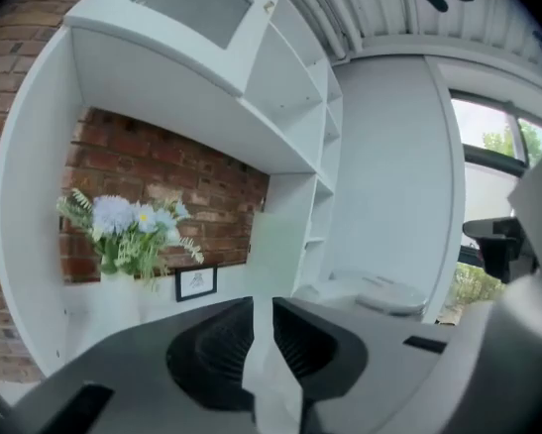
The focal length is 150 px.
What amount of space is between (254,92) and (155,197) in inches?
22.46

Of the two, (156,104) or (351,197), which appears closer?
(156,104)

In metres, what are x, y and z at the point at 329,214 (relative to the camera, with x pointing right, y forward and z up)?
(0.312, 0.773, 0.014)

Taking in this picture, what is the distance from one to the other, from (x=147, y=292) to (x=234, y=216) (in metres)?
0.449

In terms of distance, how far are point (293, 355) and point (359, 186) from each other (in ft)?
3.803

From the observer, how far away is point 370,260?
918mm

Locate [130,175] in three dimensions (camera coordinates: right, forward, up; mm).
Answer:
(-400, 320, 122)

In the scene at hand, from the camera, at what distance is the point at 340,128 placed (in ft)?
2.550

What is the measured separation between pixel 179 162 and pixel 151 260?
0.376 metres

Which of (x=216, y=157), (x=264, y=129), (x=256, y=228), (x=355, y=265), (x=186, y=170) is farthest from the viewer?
(x=355, y=265)

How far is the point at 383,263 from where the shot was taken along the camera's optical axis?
0.862 m

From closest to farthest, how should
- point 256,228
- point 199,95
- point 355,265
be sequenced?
point 199,95 → point 256,228 → point 355,265

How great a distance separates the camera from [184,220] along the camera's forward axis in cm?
48.1

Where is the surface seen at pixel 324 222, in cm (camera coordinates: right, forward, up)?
(28.8, 78.5, -2.9)

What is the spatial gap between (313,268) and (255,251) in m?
0.383

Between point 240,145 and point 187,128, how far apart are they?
15.6 centimetres

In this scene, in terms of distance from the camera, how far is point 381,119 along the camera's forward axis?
90.2 cm

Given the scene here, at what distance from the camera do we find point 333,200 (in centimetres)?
77.9

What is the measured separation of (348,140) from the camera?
105.5 cm

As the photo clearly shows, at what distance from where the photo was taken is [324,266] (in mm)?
1086

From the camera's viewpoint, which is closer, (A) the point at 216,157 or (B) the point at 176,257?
(B) the point at 176,257

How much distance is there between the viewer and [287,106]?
0.609 meters

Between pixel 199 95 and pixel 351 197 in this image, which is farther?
pixel 351 197
